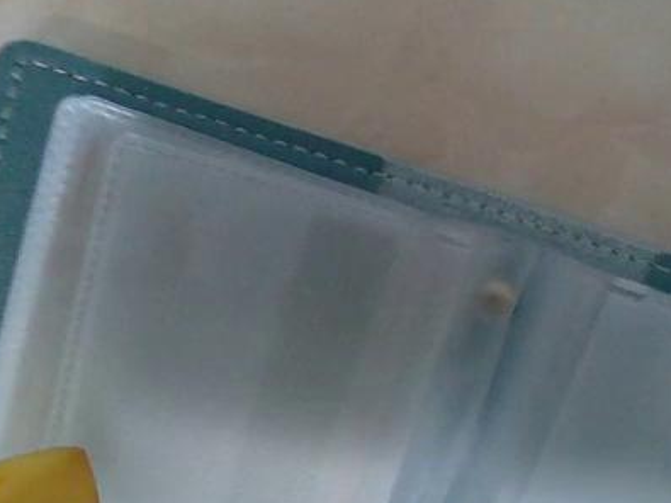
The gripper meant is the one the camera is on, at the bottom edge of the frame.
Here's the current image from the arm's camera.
Prompt: wrist view, how much up or down to line the jaws with the open card holder seen at (2, 155)? (Unit: centimetres)
Response: Up by 3.9 cm.

Prompt: how much further forward from the jaw tips to the open card holder seen at (2, 155)
(Unit: centimetres)
Response: 2.8 cm.

Prompt: Could you work out how far sideways the hand needs to shift to line up with the open card holder seen at (2, 155)? (Unit: centimetres)
Response: Left by 6.0 cm.

